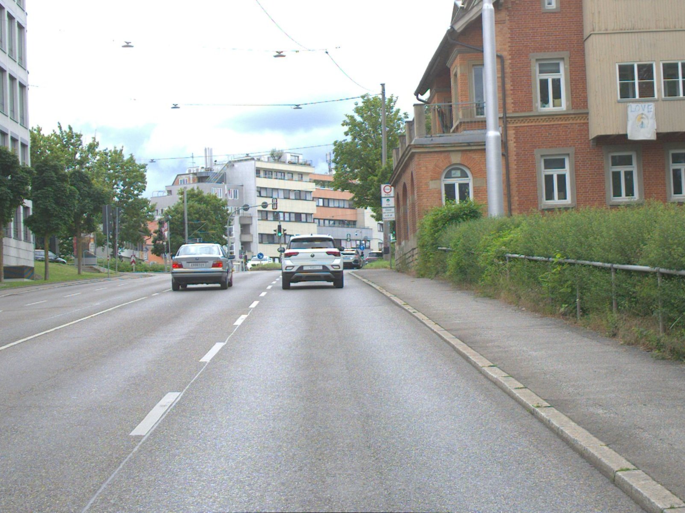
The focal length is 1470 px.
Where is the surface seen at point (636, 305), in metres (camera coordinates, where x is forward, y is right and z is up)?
(18.28, 3.65, -0.61)

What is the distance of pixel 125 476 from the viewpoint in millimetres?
9177

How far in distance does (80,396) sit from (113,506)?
5.83 m

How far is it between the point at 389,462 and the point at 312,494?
4.29 feet

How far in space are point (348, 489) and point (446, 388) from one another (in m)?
5.73

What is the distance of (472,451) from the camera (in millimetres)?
10297

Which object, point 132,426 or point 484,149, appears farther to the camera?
point 484,149

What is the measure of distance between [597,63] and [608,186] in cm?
423

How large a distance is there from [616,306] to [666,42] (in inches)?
1257

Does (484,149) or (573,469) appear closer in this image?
(573,469)

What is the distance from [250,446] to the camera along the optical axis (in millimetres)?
10505

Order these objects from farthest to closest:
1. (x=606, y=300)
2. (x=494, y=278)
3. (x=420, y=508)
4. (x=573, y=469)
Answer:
(x=494, y=278) → (x=606, y=300) → (x=573, y=469) → (x=420, y=508)

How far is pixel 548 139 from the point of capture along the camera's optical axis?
50548 mm

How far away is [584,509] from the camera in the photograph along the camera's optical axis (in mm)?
8179

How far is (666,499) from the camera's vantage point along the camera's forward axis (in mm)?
7954

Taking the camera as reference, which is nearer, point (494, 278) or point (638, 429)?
point (638, 429)

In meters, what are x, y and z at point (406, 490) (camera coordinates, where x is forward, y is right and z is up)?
(8.72, 0.38, -1.38)

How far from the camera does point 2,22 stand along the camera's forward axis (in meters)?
76.1

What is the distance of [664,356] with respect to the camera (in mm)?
15819

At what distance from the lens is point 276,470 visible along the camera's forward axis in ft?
30.8

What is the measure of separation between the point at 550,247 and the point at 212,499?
659 inches

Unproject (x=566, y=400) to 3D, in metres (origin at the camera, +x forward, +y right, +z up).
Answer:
(12.43, 1.89, -1.21)

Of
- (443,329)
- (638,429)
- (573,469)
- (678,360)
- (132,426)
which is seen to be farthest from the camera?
(443,329)
